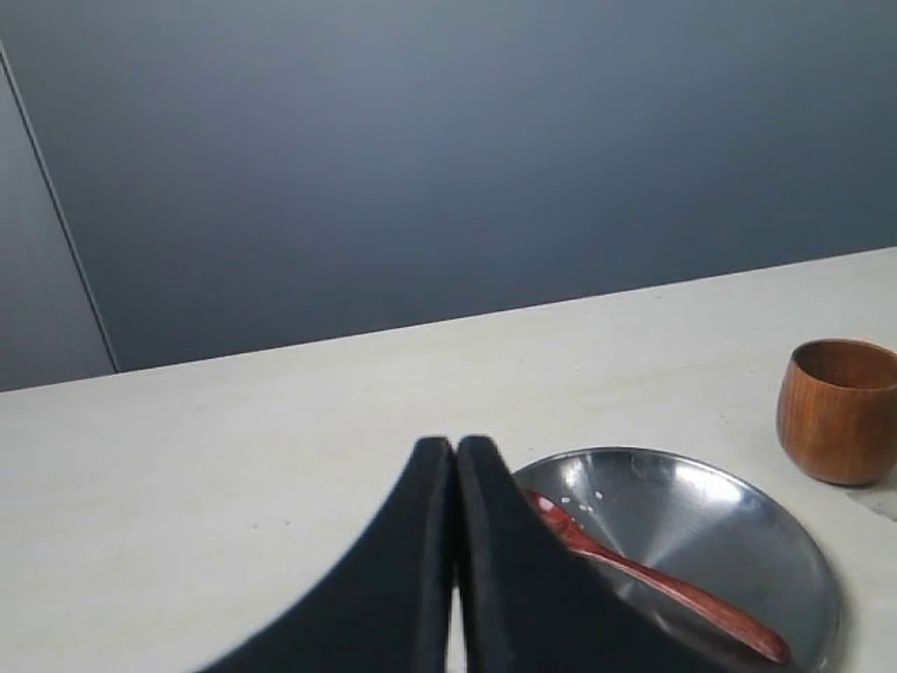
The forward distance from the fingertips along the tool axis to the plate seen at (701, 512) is 26.1 centimetres.
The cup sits 38.5 centimetres from the gripper's fingertips.
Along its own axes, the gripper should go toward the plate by 15.8 centimetres right and 20.2 centimetres down.
